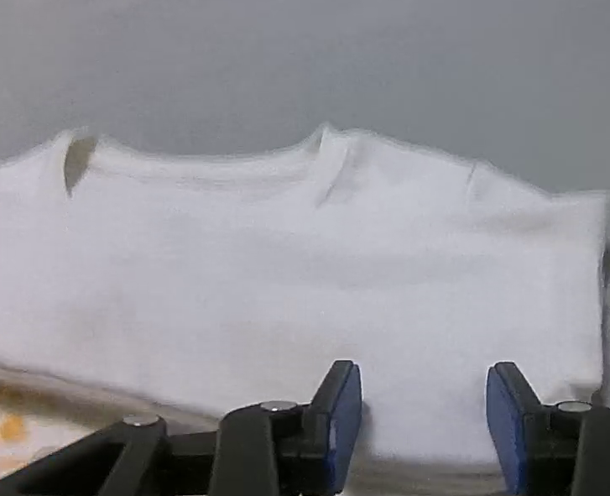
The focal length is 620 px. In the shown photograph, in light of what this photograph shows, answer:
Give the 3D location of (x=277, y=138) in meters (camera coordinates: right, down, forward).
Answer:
(-0.015, -0.058, 0.329)

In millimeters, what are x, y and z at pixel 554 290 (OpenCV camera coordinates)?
(79, 14, 188)

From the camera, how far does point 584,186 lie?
258 mm

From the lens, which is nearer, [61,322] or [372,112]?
[61,322]

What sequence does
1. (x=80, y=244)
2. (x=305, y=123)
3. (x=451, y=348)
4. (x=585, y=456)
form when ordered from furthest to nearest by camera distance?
(x=305, y=123)
(x=80, y=244)
(x=451, y=348)
(x=585, y=456)

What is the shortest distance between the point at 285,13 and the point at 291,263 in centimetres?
35.9

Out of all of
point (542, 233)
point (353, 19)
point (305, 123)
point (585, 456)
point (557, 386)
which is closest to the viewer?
point (585, 456)

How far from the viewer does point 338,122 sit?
33.6 centimetres

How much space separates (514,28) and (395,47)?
0.331ft

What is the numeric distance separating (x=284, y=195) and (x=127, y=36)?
0.350 m

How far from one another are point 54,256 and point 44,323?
0.049 meters

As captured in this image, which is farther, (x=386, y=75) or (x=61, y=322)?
(x=386, y=75)

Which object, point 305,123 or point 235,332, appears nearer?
point 235,332

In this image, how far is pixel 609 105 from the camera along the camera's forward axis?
0.320 meters

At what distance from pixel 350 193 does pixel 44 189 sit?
0.539 feet

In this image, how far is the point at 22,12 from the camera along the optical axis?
0.736m

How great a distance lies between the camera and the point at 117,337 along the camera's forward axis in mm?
203

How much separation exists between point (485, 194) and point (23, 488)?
0.211 m

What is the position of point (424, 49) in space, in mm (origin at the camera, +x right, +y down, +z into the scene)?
(80, -137, 412)

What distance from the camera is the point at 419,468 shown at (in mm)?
149

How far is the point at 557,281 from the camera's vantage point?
0.191 m

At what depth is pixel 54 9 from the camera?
70.1 centimetres

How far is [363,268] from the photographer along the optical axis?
22.2cm
